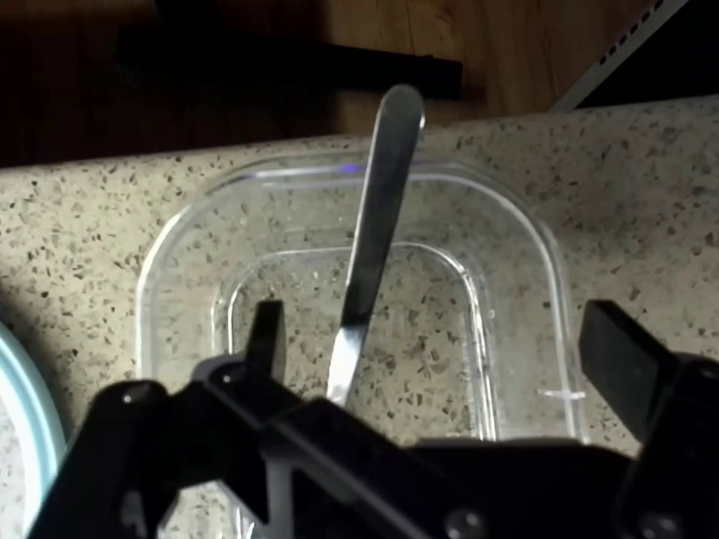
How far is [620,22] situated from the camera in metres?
1.152

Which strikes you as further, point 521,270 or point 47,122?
point 47,122

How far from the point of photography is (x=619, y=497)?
0.076m

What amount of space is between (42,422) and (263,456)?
0.147m

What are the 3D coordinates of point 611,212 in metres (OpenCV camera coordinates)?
(0.104, -0.024, 0.234)

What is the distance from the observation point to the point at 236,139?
1068 mm

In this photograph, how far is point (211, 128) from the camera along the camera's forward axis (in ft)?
3.498

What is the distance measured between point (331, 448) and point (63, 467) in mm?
43

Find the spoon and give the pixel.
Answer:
(376, 224)

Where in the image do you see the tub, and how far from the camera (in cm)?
[147,321], 21.6 cm

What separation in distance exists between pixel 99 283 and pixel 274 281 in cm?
7.0

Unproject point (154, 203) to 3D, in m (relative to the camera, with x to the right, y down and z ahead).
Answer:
(-0.084, -0.027, 0.222)

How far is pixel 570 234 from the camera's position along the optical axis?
0.760 ft

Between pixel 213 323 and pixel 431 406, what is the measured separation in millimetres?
93

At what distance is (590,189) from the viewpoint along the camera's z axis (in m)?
0.235

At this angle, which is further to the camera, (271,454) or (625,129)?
(625,129)

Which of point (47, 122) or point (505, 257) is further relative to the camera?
point (47, 122)

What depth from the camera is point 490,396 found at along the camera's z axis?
0.724 ft

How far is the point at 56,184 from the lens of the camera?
0.221 m
